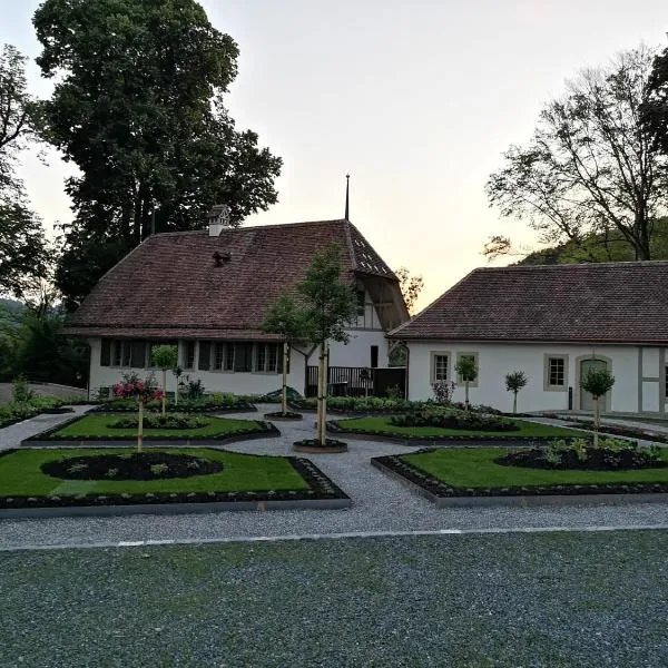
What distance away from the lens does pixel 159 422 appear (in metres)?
18.1

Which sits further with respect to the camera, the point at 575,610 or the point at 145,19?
the point at 145,19

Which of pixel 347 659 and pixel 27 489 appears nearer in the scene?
pixel 347 659

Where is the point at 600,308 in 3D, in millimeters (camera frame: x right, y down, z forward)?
(10443, -981, 27641)

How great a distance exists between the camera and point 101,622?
5.89m

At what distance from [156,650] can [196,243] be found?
3358cm

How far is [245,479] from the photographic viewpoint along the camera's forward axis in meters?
11.7

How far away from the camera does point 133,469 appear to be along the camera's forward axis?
11.8 meters

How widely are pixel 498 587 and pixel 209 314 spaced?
1070 inches

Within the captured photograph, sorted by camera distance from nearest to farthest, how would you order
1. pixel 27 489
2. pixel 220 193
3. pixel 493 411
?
pixel 27 489
pixel 493 411
pixel 220 193

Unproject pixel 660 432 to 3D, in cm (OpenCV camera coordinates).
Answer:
(920, 277, 1988)

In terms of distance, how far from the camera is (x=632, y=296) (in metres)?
27.8

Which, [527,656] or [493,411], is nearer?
[527,656]

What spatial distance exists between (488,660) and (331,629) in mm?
1302

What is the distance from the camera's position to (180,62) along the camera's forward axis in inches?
1623

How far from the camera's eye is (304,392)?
29.9m

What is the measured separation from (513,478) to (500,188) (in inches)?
1290

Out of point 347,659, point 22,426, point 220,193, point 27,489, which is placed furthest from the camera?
point 220,193

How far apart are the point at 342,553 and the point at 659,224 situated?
37.5 m

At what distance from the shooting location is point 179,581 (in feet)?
22.8

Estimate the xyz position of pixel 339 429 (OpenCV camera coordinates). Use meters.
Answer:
(0.13, 2.55, 18.89)

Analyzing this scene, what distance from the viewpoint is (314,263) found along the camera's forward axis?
16266 millimetres

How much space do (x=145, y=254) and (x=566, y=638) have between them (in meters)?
35.5
